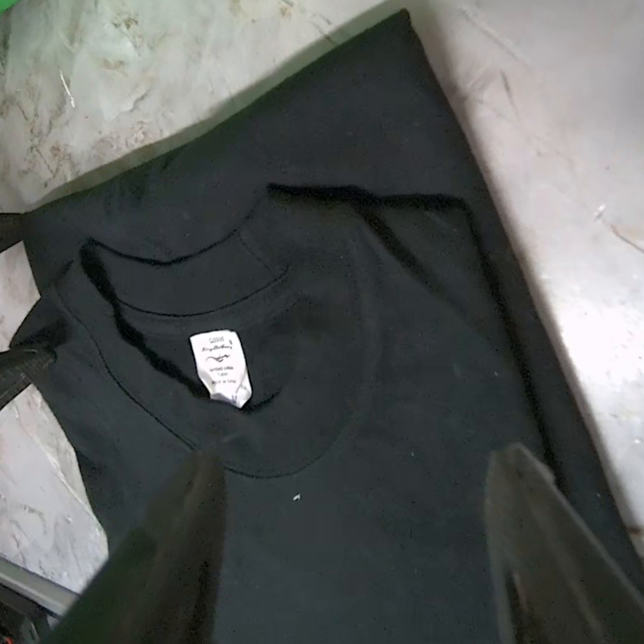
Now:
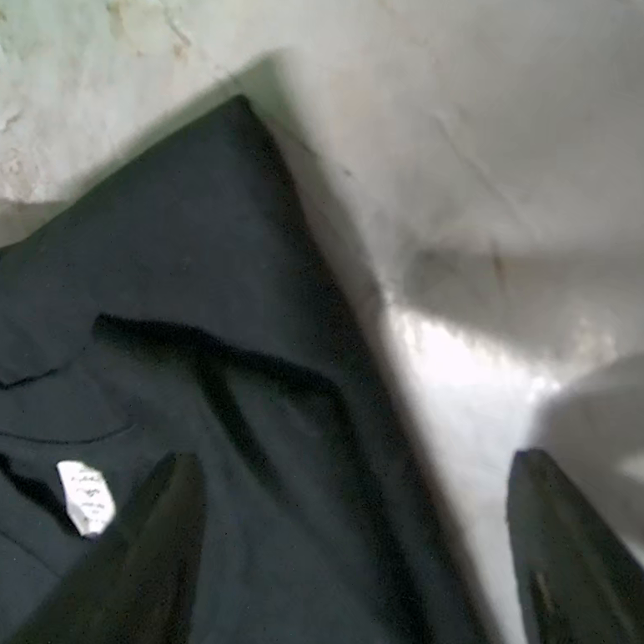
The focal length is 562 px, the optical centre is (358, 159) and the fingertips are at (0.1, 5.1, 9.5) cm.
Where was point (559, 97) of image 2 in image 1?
out of view
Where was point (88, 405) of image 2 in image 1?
[242, 267]
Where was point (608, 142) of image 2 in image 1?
out of view
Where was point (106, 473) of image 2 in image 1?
[243, 331]
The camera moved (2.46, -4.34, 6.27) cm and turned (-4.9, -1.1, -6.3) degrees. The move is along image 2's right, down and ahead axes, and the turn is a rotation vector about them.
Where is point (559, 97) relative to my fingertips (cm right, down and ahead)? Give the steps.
In image 1: out of view, so can't triangulate
Estimated depth ≈ 8.1 cm
Right of the camera = (x - centre x) * depth / focal length = (559 - 358) * 8.1 / 562 = 2.9 cm
Down from the camera = (y - centre y) * depth / focal length = (97 - 159) * 8.1 / 562 = -0.9 cm
Offset = (right, down, depth) - fingertips = (2.9, -0.9, 8.1) - (0.1, 5.1, 9.5) = (2.8, -6.0, -1.4) cm
Is that point where the fingertips would close? no
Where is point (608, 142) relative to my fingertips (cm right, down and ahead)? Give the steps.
In image 1: out of view, so can't triangulate
Estimated depth ≈ 7.8 cm
Right of the camera = (x - centre x) * depth / focal length = (608 - 358) * 7.8 / 562 = 3.5 cm
Down from the camera = (y - centre y) * depth / focal length = (142 - 159) * 7.8 / 562 = -0.2 cm
Offset = (right, down, depth) - fingertips = (3.5, -0.2, 7.8) - (0.1, 5.1, 9.5) = (3.4, -5.3, -1.7) cm
Is that point where the fingertips would close? no
